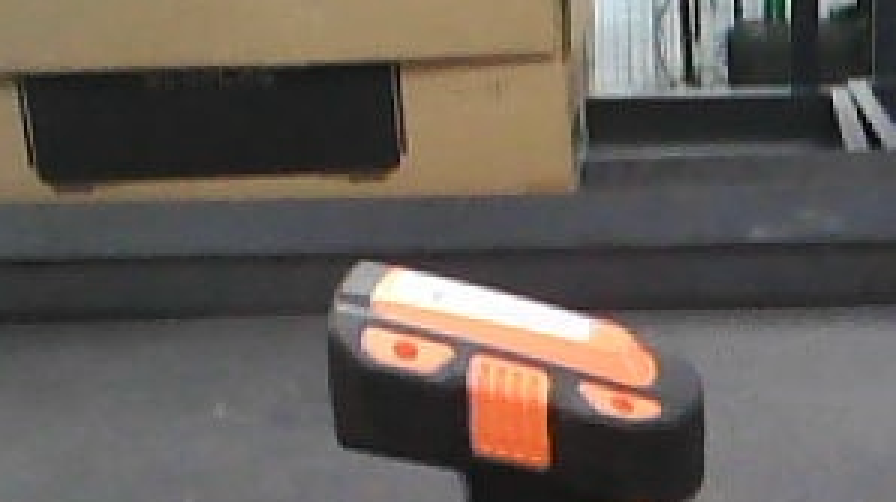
(1) How long is the dark rectangular panel in reality? [centimetres]
Solution: 25.0 cm
(2) how wide would u say the dark rectangular panel is
[centimetres]
Solution: 7.1 cm
